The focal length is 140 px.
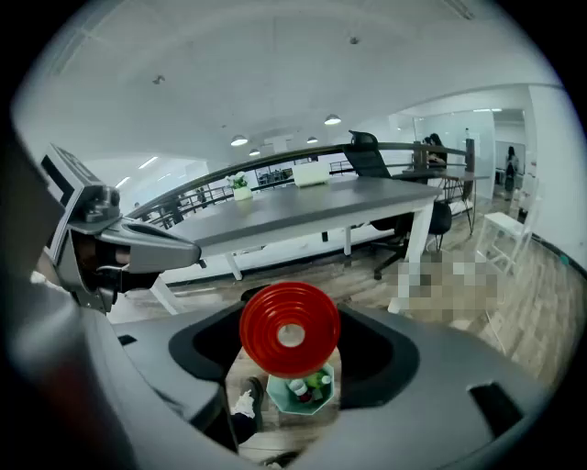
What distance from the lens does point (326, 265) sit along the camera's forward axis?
1231 millimetres

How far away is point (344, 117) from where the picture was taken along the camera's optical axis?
132.13 inches

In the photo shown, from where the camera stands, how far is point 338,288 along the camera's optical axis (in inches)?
38.14

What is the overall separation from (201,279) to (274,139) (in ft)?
16.252

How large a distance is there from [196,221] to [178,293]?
1256mm

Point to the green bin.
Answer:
(300, 392)

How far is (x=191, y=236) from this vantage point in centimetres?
36.4

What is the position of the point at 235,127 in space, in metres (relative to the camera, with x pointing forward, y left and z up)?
(3.489, 1.716, 3.345)

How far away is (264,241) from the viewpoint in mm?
364

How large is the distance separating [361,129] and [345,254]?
14.171 ft

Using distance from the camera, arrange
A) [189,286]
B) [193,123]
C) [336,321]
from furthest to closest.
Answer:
1. [193,123]
2. [189,286]
3. [336,321]

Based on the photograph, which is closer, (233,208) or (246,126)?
(233,208)

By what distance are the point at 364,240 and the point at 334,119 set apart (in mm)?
3809

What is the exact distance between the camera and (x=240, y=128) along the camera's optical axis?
11.821ft

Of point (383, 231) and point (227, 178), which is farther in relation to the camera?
point (383, 231)

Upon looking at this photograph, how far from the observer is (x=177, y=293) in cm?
121.0

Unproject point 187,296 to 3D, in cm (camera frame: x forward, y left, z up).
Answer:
(114.8, 104.2, -62.0)

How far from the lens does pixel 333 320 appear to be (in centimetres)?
7.3
